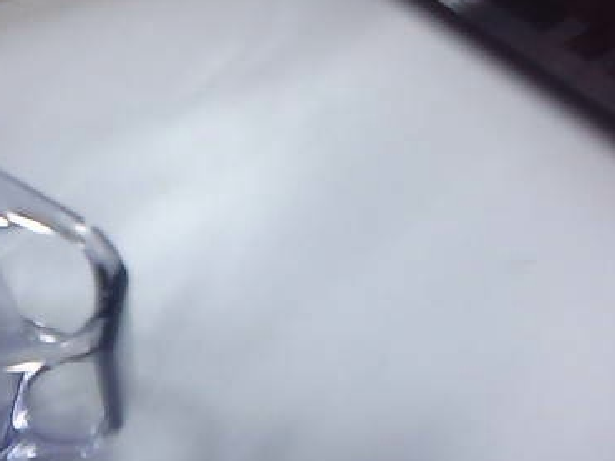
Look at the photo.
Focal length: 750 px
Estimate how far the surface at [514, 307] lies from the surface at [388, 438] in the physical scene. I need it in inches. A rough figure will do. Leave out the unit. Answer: 2
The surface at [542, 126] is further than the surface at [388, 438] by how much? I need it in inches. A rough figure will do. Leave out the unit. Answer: 2
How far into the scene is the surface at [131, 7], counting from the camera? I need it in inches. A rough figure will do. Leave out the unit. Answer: 11
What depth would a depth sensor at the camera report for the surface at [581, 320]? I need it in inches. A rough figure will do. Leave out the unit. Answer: 9
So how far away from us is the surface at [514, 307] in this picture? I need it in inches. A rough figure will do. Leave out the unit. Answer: 9
